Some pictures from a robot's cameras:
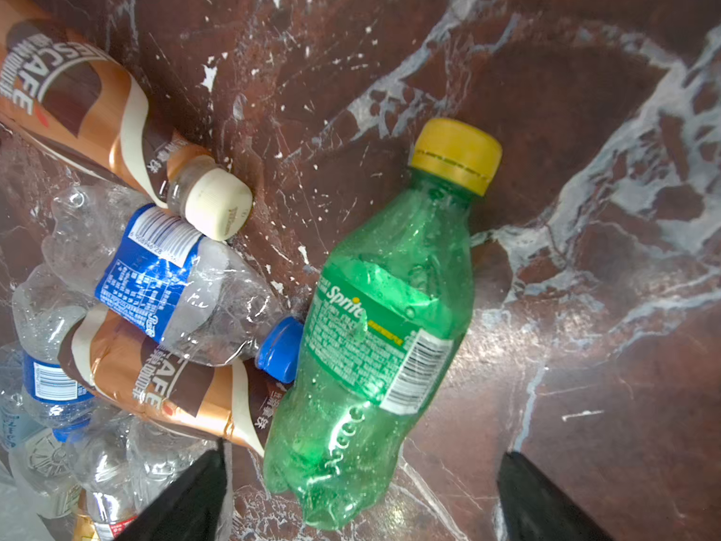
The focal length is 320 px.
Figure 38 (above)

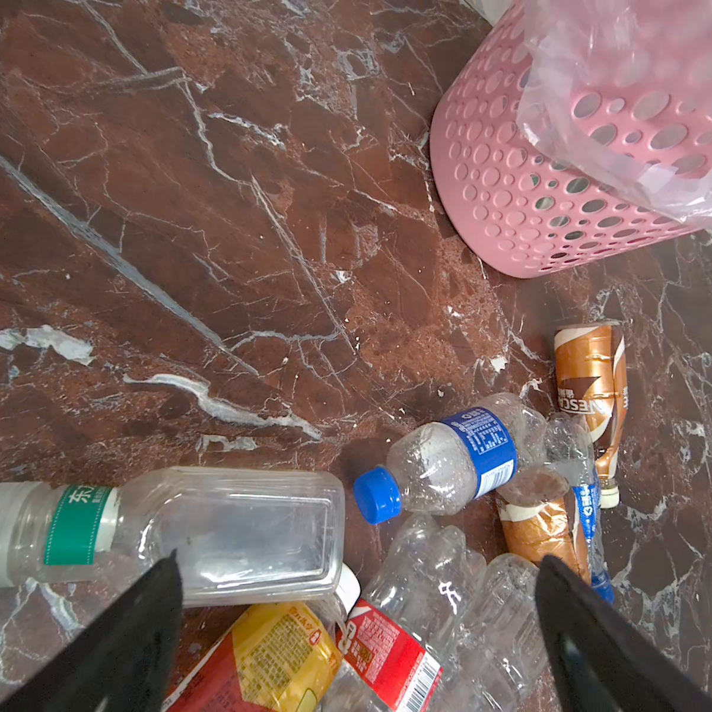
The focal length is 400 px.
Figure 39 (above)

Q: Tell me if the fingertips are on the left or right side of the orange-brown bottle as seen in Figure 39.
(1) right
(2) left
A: 2
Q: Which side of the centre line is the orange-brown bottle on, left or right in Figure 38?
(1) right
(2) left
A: 2
